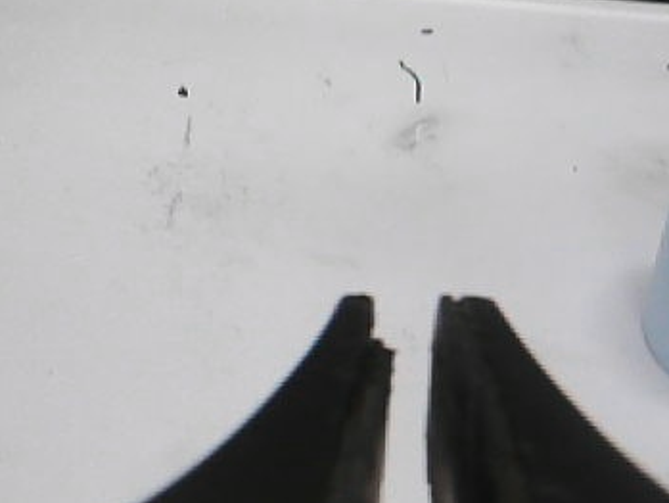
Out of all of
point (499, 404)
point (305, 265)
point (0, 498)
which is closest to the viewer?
point (499, 404)

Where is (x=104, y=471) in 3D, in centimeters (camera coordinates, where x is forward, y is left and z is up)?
(38.9, 8.8, -8.4)

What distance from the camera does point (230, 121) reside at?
0.50 metres

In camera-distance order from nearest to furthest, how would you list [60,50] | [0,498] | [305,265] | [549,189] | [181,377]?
[0,498]
[181,377]
[305,265]
[549,189]
[60,50]

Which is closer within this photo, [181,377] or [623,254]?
[181,377]

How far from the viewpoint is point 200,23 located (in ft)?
1.79

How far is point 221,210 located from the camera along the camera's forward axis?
46.6cm

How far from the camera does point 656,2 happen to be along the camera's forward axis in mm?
580

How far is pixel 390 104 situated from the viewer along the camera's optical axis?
0.51 m

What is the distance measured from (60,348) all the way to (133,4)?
0.23 meters

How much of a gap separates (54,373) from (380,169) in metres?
0.18

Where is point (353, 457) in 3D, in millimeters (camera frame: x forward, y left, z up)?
(86, -2, -18)

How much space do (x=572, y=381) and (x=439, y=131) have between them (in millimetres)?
155

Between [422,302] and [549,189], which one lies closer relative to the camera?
[422,302]

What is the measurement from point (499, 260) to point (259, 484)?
38.3cm

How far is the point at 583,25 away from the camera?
55.2cm

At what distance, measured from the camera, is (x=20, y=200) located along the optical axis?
46.7 cm

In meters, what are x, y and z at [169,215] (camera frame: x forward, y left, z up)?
(0.463, 0.079, 0.018)

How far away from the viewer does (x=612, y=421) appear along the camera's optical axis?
0.41 m

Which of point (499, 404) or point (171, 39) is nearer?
point (499, 404)

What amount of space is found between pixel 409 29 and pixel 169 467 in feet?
0.94

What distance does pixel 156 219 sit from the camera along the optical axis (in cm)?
46.1

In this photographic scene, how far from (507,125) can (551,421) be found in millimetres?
428
